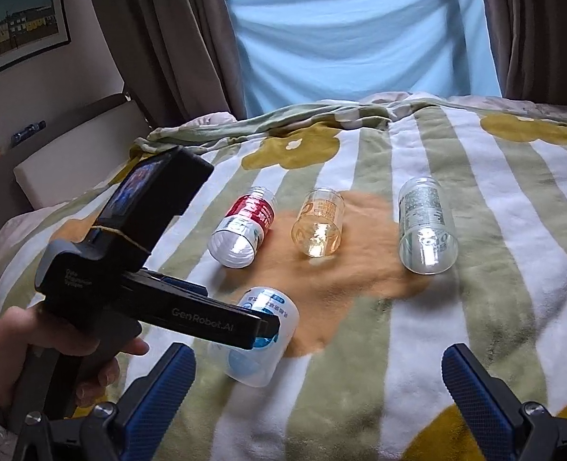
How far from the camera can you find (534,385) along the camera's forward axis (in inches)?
5.44

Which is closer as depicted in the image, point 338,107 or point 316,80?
point 338,107

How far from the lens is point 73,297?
110 millimetres

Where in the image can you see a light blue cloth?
(359, 36)

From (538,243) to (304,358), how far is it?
29.7 cm

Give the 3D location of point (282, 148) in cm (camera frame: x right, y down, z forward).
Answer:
(-0.6, -20.0, 69.8)

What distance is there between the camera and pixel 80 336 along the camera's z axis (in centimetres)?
11.9

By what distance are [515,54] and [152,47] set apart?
1.414 meters

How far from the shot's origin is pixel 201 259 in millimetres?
426

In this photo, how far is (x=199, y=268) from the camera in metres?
0.406

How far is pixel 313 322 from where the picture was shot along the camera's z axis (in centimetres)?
27.6

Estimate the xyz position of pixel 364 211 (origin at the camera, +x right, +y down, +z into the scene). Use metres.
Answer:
(0.114, -0.029, 0.408)

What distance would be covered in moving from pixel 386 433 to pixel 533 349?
0.145 m

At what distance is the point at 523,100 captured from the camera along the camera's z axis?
2.221 feet

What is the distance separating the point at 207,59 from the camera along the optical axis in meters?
0.982

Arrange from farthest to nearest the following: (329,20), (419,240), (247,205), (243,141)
1. (329,20)
2. (243,141)
3. (247,205)
4. (419,240)

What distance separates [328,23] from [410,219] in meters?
1.075

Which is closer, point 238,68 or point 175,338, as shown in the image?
point 175,338
